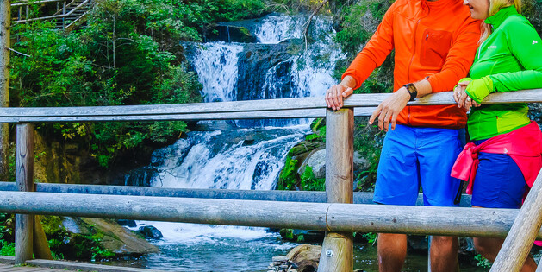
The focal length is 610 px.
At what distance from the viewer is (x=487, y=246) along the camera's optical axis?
3079 mm

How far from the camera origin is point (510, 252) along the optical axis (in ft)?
6.81

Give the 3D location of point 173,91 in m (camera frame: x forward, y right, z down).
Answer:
(16.96, -2.70, -1.22)

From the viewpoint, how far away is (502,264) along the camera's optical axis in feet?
6.71

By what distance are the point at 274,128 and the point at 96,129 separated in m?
5.06

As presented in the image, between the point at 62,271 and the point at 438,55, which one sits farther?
the point at 62,271

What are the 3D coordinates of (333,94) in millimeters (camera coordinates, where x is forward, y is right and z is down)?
(2996, 312, -205)

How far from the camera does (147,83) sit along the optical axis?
16.7 metres

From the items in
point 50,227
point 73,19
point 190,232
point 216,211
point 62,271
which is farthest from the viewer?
point 73,19

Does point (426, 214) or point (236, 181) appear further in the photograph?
point (236, 181)

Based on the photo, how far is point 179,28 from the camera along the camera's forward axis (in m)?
17.0

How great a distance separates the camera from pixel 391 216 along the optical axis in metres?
2.85

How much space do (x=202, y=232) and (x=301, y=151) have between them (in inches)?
126

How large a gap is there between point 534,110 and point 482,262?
2.86 metres

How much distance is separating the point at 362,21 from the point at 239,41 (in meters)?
10.4

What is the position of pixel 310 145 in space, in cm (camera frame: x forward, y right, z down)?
(1456, 95, 23)

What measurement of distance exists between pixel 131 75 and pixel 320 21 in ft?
19.1

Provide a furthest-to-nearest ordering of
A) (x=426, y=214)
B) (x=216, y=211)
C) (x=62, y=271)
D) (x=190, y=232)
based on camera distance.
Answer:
1. (x=190, y=232)
2. (x=62, y=271)
3. (x=216, y=211)
4. (x=426, y=214)

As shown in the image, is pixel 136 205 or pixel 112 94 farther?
pixel 112 94

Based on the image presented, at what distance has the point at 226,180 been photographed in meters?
14.5

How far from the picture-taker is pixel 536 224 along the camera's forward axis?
2.21 m

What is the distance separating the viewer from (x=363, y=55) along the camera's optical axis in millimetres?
3392

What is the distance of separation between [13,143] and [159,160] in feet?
13.6
